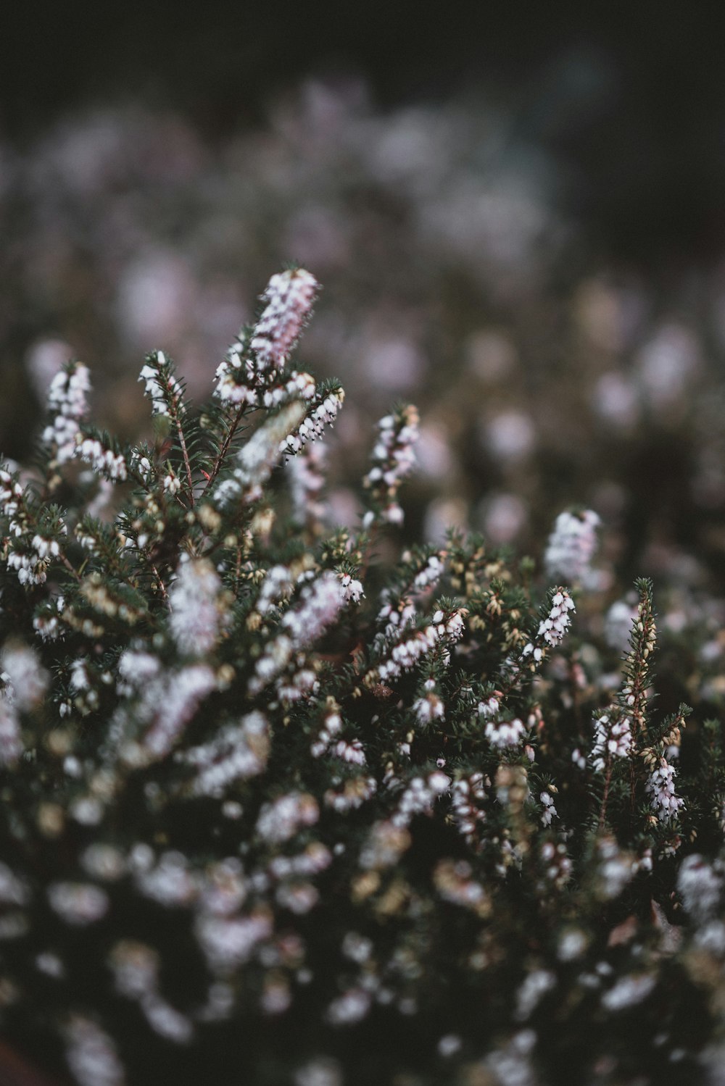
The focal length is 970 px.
spatial distance the flower cluster @ [572, 548] to the slender twig @ [183, 445]: 0.123 meters
the flower cluster @ [572, 548] camera distance: 0.299 meters
depth to the sprig of heather @ [267, 343]: 0.237 meters
depth offset pixel [160, 536] relative to pixel [219, 909]: 0.043 meters
